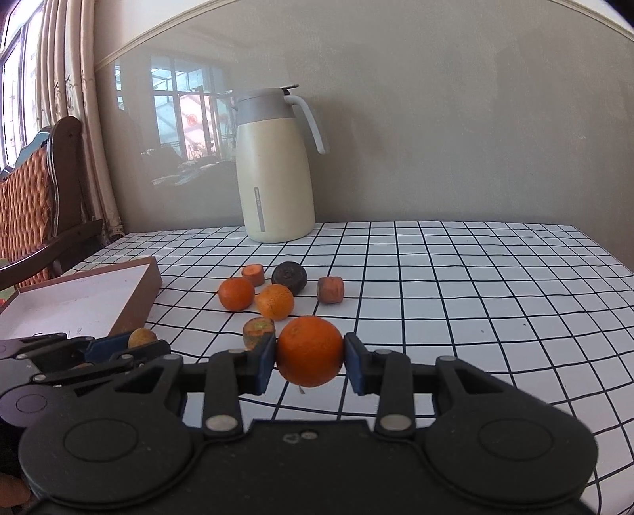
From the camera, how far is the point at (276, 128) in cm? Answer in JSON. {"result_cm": 43.9}
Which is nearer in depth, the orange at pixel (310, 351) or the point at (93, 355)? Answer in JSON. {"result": "orange at pixel (310, 351)"}
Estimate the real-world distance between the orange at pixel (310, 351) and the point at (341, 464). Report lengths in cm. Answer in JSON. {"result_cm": 7.6}
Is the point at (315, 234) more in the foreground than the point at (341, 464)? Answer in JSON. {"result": false}
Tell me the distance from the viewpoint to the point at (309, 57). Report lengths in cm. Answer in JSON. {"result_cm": 47.7}
